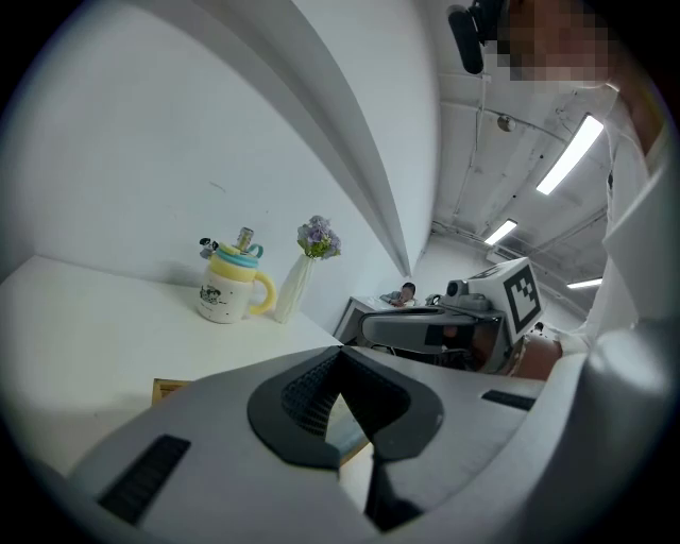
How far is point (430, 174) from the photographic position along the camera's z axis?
5.360 ft

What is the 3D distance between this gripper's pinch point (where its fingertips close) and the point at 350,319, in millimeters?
1365

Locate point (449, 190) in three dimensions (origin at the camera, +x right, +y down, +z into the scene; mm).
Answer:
(2099, -1498, 2499)

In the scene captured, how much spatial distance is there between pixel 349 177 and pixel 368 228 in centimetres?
47.6

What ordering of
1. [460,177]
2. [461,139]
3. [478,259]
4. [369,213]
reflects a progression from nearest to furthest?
1. [369,213]
2. [461,139]
3. [460,177]
4. [478,259]

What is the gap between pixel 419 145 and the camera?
944 millimetres

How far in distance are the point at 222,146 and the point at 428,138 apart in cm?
162.2

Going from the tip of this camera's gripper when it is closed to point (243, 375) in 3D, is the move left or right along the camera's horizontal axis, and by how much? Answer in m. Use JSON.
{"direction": "left", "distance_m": 0.051}

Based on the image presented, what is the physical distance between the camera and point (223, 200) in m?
0.36

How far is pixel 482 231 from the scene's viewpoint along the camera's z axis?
9.989ft

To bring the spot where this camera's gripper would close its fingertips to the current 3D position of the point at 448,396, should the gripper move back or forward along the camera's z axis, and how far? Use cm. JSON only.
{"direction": "back", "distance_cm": 6.8}

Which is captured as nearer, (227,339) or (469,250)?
(227,339)

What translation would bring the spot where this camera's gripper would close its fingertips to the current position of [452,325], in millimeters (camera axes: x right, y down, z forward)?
(88, -6, 6)

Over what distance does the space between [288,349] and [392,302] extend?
74.33 inches

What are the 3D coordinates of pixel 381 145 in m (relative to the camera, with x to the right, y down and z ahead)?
(0.184, -0.533, 0.571)

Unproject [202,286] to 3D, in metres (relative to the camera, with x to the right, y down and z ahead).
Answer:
(-0.296, 0.036, 0.287)

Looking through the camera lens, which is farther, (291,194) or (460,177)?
(460,177)

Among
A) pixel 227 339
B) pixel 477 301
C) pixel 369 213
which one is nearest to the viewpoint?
pixel 477 301

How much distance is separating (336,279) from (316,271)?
251mm

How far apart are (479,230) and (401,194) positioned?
3.69 m

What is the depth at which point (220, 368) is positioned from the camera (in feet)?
0.66

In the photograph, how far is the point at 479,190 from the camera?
2143mm

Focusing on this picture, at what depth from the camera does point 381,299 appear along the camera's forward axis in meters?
2.16

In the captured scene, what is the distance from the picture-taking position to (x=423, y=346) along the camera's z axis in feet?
0.40

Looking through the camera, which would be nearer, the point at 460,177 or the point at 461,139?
the point at 461,139

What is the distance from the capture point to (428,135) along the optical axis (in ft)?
3.51

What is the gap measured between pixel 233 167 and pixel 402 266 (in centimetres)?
310.3
